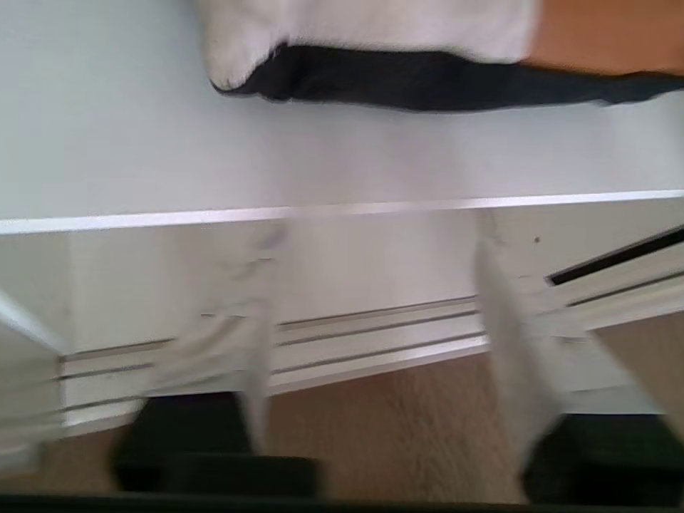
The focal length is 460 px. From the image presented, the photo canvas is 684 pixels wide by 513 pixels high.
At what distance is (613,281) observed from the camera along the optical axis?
659 mm

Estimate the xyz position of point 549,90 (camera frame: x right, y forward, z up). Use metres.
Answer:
(0.158, 0.355, 0.126)

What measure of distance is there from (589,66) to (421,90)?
12.8cm

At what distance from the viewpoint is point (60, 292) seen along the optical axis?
56.3 cm

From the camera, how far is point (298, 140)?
1.086 feet

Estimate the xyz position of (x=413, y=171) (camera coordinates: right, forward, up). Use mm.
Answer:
(55, 362, 66)

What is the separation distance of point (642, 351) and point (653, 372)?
0.054m

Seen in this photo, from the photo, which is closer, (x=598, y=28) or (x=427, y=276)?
(x=598, y=28)

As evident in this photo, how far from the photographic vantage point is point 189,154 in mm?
298

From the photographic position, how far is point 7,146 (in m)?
0.258

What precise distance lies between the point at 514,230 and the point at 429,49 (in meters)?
0.652

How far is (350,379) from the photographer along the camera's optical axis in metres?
0.811

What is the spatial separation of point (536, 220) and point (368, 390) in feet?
1.371

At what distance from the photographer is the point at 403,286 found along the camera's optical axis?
34.26 inches

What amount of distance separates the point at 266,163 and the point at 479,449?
750 millimetres

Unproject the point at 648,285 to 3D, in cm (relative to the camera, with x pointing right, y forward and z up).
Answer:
(40.2, 60.9, -3.8)

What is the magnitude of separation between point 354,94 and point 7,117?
0.672 ft

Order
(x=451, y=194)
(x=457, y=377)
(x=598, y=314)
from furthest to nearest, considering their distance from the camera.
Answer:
(x=457, y=377), (x=598, y=314), (x=451, y=194)

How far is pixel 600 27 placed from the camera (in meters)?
0.326

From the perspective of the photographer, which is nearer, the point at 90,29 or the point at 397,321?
the point at 90,29

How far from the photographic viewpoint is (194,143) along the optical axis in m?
0.301

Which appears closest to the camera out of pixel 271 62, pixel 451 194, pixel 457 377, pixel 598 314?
pixel 271 62

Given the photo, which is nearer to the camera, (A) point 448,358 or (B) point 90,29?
(B) point 90,29
